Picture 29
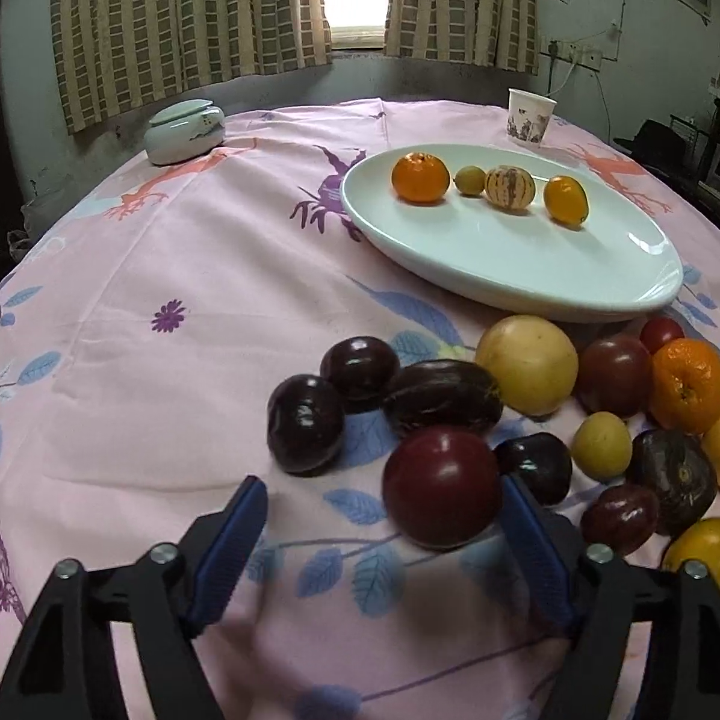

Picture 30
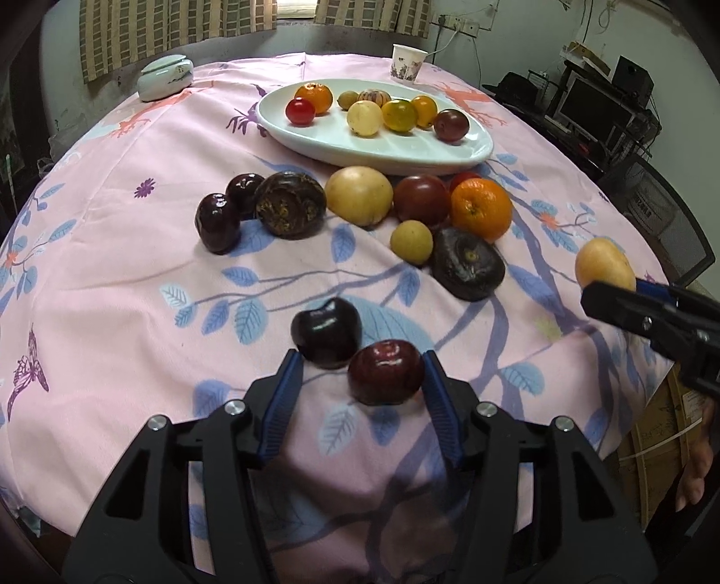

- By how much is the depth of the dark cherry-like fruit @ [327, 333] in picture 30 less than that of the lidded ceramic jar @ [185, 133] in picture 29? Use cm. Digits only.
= 28.1
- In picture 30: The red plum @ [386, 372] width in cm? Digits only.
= 3.1
